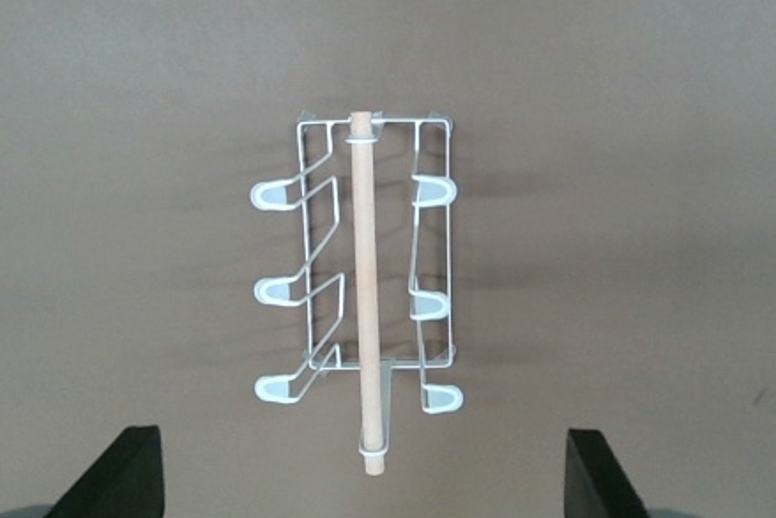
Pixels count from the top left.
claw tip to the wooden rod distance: 0.289 m
